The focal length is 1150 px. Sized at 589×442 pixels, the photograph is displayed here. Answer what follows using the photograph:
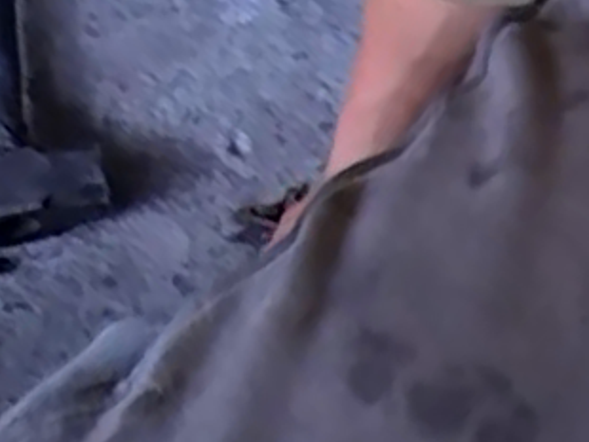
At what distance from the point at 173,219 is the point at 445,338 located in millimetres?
570

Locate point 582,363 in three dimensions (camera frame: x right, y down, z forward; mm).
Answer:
(72, 36, 293)

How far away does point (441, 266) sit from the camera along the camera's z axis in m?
0.293

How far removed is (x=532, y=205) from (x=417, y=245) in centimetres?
3.4

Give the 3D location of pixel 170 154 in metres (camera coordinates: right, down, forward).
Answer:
(-0.093, -0.050, 0.860)

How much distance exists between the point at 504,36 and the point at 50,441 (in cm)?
22.2

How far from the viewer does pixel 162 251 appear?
828 millimetres

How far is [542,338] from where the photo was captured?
0.288 meters

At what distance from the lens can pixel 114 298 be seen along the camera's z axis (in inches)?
31.93

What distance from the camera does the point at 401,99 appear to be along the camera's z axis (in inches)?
21.48

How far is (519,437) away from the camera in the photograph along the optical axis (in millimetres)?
279

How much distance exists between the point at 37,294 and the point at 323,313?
1.819 ft

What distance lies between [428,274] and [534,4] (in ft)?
0.599

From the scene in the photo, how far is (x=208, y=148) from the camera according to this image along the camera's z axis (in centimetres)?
86.3

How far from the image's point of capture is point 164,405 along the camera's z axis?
0.276 m

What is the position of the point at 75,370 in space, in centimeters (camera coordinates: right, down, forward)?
(-7.2, 4.9, 38.2)

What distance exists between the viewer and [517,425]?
0.279 metres
